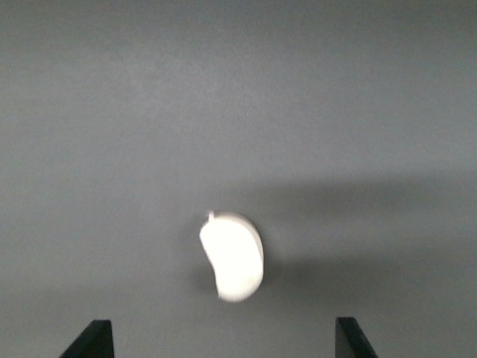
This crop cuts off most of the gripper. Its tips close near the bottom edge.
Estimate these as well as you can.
Input: How far ahead along the tool axis is the bun from the TCP, in inches? Just the number.
Output: 5.1
